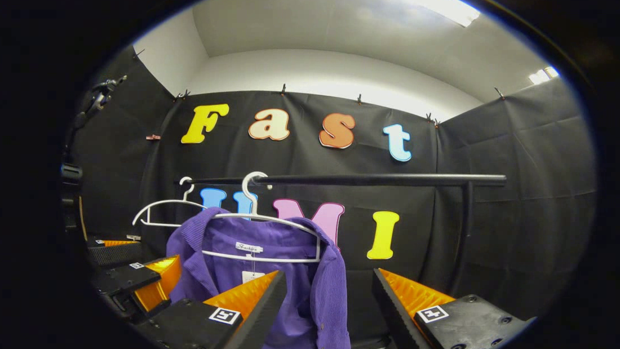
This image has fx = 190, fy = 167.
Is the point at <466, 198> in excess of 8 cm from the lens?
Yes
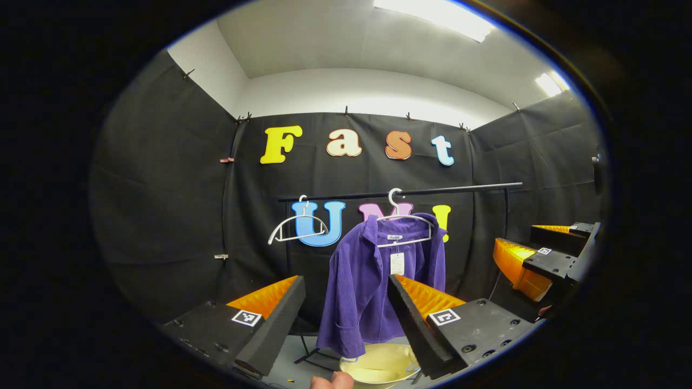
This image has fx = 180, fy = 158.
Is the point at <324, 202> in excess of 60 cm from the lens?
Yes
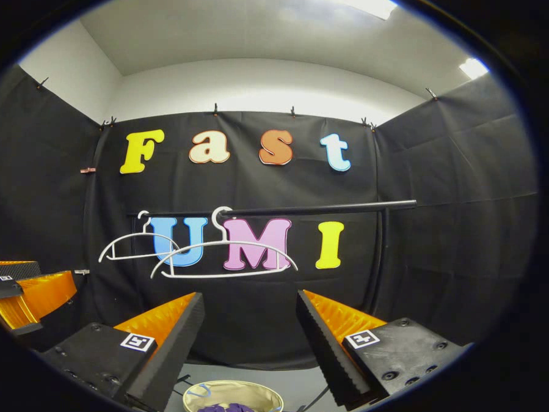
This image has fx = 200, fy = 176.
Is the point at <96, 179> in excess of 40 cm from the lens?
Yes
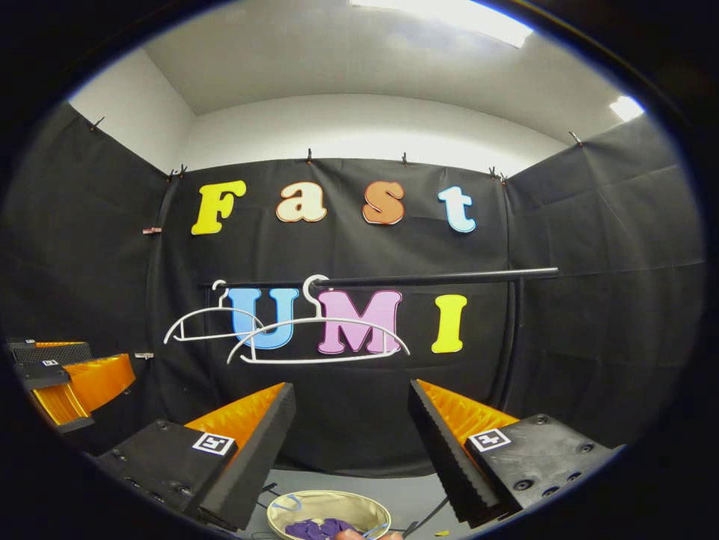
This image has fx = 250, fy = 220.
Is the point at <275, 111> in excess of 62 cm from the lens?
Yes
